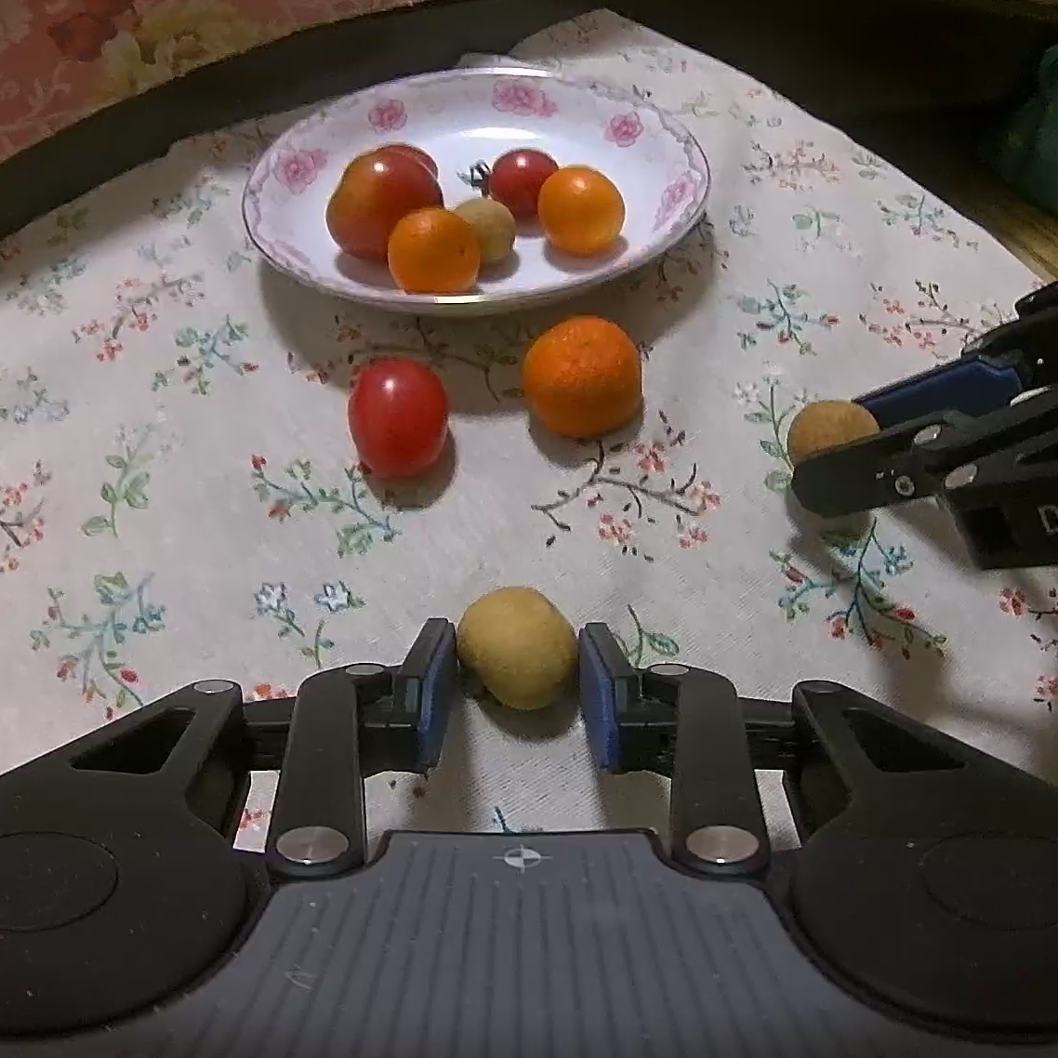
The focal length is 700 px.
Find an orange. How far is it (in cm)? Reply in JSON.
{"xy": [581, 376], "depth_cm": 19.7}
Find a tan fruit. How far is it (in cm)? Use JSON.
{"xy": [513, 646], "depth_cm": 14.3}
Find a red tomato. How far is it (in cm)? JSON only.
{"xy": [397, 419], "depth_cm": 19.1}
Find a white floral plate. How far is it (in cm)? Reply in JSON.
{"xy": [643, 120], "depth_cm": 28.0}
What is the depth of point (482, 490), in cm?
20.3
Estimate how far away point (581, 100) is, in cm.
29.8
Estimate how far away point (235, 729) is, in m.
0.09
